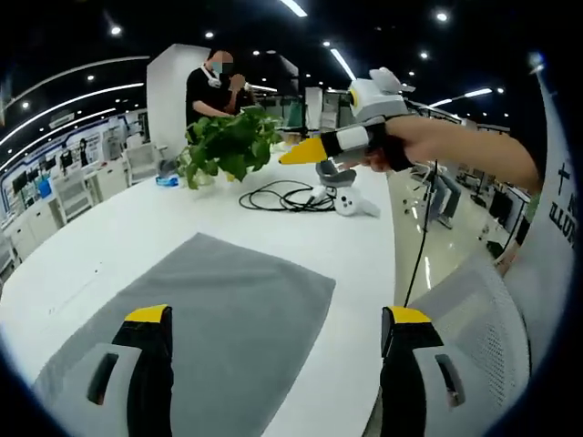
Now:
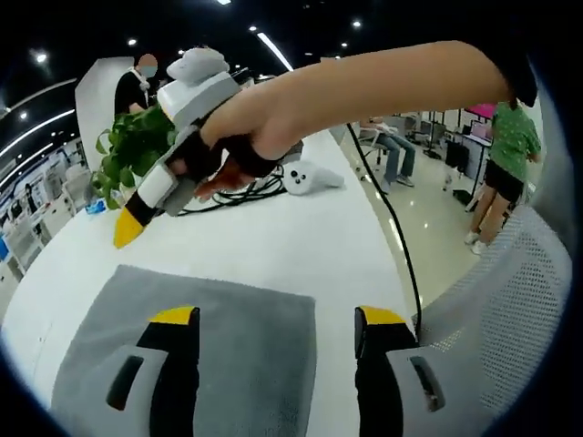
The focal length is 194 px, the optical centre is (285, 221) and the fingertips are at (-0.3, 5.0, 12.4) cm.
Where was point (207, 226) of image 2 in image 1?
[271, 221]
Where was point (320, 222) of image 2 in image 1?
[354, 238]
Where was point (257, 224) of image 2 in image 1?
[310, 229]
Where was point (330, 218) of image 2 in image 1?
[362, 237]
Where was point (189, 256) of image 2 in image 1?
[257, 239]
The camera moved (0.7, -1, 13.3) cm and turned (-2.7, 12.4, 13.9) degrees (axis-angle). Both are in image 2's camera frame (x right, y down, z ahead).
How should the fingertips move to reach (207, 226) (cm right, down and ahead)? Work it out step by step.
In image 1: (271, 221)
Lens distortion: too large to triangulate
Depth ≈ 34.2 cm
Right of the camera ≈ -14.7 cm
Down from the camera ≈ 0.8 cm
From the fingertips = (right, down, depth) − fingertips = (-14.7, 0.8, 34.2) − (-0.3, 5.0, 12.4) = (-14.4, -4.2, 21.8) cm
Between the fingers? no
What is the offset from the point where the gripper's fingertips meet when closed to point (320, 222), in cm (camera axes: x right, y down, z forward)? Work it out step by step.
In image 1: (354, 238)
Lens distortion: too large to triangulate
Depth ≈ 32.8 cm
Right of the camera = (x − centre x) × depth ÷ focal length = (320 − 285) × 32.8 ÷ 194 = 5.9 cm
Down from the camera = (y − centre y) × depth ÷ focal length = (222 − 221) × 32.8 ÷ 194 = 0.2 cm
From the fingertips = (right, down, depth) − fingertips = (5.9, 0.2, 32.8) − (-0.3, 5.0, 12.4) = (6.2, -4.8, 20.4) cm
Between the fingers? no
